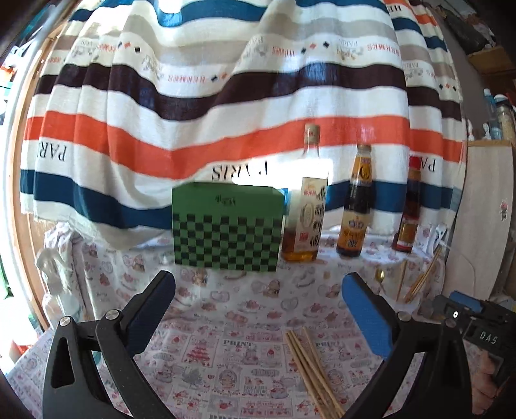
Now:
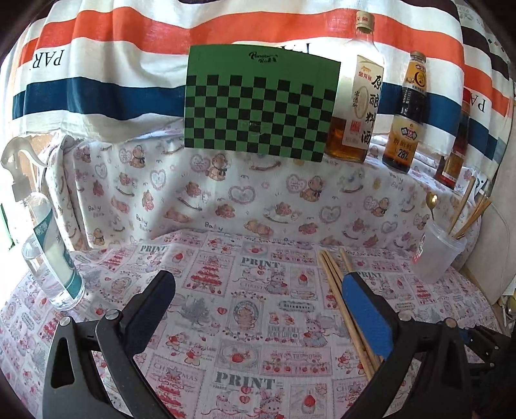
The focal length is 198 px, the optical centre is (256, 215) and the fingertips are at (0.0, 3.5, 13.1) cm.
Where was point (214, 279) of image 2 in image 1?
[204, 356]
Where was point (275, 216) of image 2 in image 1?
[246, 309]
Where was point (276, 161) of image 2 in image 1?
[243, 272]
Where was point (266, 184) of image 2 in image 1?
[237, 288]
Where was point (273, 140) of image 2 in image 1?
[238, 261]
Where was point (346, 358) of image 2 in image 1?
[304, 404]
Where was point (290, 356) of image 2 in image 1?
[260, 404]
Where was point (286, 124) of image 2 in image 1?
[246, 249]
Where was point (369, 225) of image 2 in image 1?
[326, 305]
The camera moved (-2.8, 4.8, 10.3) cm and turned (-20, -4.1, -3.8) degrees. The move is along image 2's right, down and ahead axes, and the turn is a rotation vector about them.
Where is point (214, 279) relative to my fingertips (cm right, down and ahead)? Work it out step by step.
In image 1: (204, 356)
Lens distortion: too large to triangulate
Depth by eye: about 23.9 cm
Right of the camera: about -5.4 cm
Down from the camera: about 8.2 cm
Offset = (right, down, depth) - fingertips = (-5.4, 8.2, 23.9) - (0.0, 3.5, 13.1) = (-5.4, 4.7, 10.8) cm
Would closing now pinch that exact spot? no
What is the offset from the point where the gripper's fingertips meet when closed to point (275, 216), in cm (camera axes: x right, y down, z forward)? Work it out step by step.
In image 1: (246, 309)
Lens distortion: too large to triangulate
Depth by eye: about 29.4 cm
Right of the camera = (x - centre x) * depth / focal length = (275 - 256) * 29.4 / 198 = 2.8 cm
Down from the camera = (y - centre y) * depth / focal length = (216 - 215) * 29.4 / 198 = 0.1 cm
Offset = (right, down, depth) - fingertips = (2.8, 0.1, 29.4) - (0.0, 3.5, 13.1) = (2.8, -3.4, 16.3) cm
Would closing now pinch that exact spot? no
